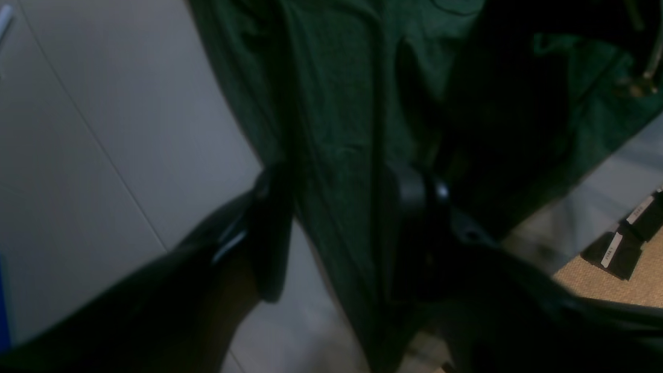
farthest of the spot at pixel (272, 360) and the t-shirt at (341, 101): The t-shirt at (341, 101).
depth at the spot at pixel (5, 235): 25.7 centimeters.
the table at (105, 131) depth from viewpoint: 26.4 centimeters.
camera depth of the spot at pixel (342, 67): 24.9 centimeters.
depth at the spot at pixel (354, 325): 20.8 centimeters.
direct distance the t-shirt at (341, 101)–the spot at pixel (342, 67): 2.7 centimeters.
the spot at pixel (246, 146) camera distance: 24.6 centimeters.
